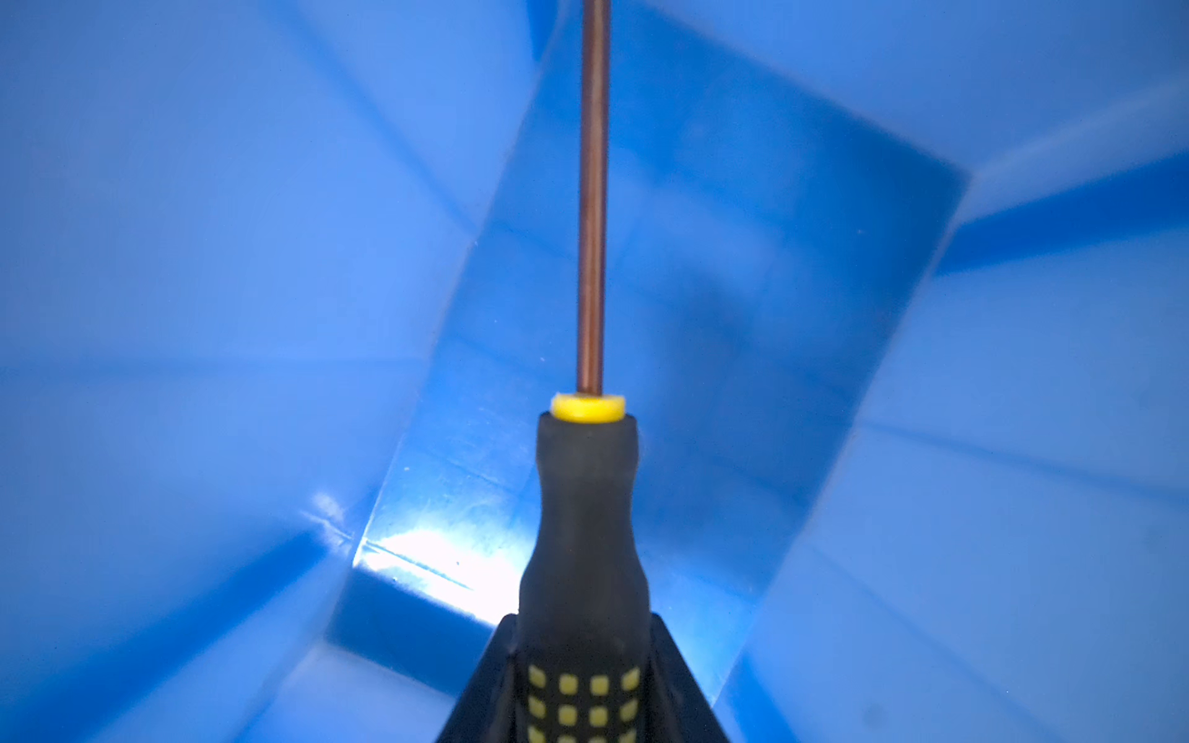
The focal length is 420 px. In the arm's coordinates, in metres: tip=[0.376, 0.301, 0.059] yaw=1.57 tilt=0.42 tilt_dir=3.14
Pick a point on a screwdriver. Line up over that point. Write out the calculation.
Screwdriver: pixel (584, 620)
Going straight down, the gripper lands at: (585, 620)
Offset right in the picture ≈ 0.000 m
Offset up in the picture ≈ 0.014 m
Picture right, in the arm's axes = (cos(yaw), sin(yaw)) = (cos(1.57), sin(1.57)) = (0.001, 1.000)
Picture up, in the arm's axes = (-sin(yaw), cos(yaw)) = (-1.000, 0.001)
Move = offset right · picture right + offset up · picture up = 0.000 · (0.001, 1.000) + 0.014 · (-1.000, 0.001) = (-0.014, 0.000) m
Target = tip + move = (0.376, 0.301) + (-0.014, 0.000) = (0.362, 0.301) m
Length of the move = √((-0.014)² + 0.000²) = 0.014 m
Lined up to begin with (within 0.02 m)? 0.014 < 0.02, so yes
